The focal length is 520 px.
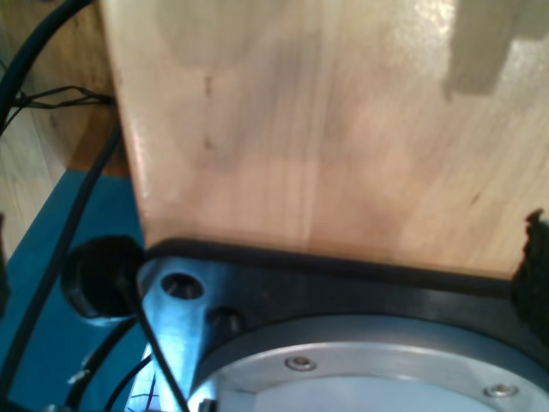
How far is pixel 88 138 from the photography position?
126.7 cm

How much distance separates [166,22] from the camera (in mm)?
93

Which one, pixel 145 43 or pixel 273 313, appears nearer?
pixel 145 43

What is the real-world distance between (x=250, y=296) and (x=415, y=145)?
6.0 centimetres

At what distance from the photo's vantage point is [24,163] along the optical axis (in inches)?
52.89

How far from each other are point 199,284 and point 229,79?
0.060 m

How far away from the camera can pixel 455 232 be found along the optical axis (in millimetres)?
121

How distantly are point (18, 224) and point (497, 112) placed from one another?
5.235 ft

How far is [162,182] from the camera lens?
120mm

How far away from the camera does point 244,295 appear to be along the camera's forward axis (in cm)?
13.8

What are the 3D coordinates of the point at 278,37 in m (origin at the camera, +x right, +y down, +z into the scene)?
(0.001, -0.030, 0.092)

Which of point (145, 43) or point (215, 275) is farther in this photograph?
point (215, 275)

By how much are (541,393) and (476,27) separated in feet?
0.333

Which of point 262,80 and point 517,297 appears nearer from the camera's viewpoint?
point 262,80

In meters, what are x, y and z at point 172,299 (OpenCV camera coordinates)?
(-0.027, 0.024, 0.143)

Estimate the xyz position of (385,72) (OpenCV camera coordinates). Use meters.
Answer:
(0.020, -0.025, 0.095)

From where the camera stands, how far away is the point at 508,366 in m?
0.133

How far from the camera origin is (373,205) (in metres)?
0.118

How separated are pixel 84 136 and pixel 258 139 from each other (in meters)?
1.253

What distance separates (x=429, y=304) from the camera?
0.132 meters

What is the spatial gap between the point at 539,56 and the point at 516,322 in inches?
2.82
